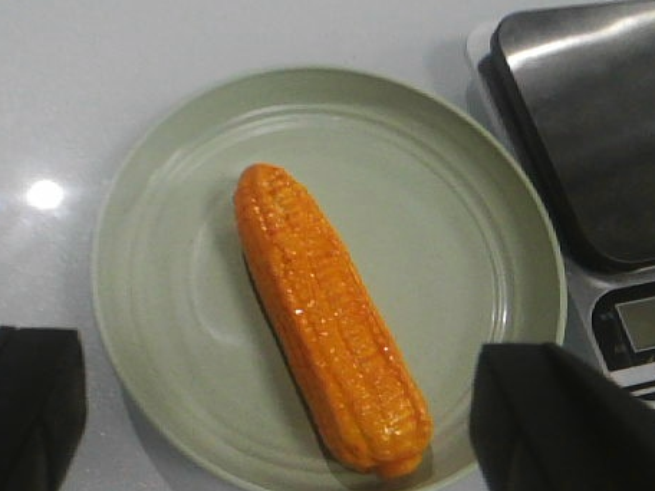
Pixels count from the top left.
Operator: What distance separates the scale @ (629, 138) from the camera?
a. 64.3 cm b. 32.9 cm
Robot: b.
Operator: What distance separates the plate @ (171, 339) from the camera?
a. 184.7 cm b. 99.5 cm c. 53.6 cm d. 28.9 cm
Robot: d.
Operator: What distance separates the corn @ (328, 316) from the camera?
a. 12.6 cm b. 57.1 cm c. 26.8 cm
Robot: c.
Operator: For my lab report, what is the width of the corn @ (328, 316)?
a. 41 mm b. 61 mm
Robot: a.
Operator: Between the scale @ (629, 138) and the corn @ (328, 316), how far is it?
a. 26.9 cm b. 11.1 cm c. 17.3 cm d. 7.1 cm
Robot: c.
